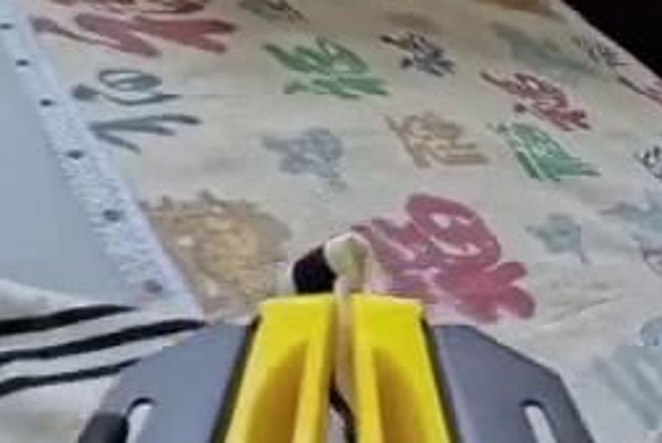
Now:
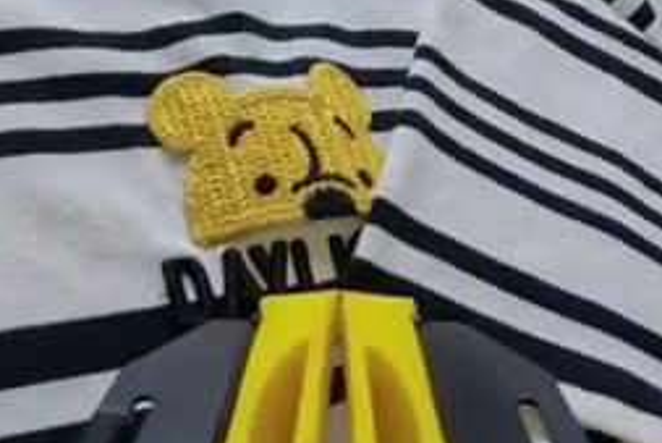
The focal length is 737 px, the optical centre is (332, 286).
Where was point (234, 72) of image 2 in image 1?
out of view
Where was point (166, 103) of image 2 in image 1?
out of view
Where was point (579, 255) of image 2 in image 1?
out of view
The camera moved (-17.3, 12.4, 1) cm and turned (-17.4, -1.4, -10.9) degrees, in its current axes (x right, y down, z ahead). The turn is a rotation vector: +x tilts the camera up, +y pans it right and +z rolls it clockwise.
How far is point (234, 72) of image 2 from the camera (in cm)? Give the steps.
Same point in image 1: out of view, so can't triangulate
Estimated depth ≈ 20.7 cm
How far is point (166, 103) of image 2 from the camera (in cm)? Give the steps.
Same point in image 1: out of view, so can't triangulate
Estimated depth ≈ 19.6 cm
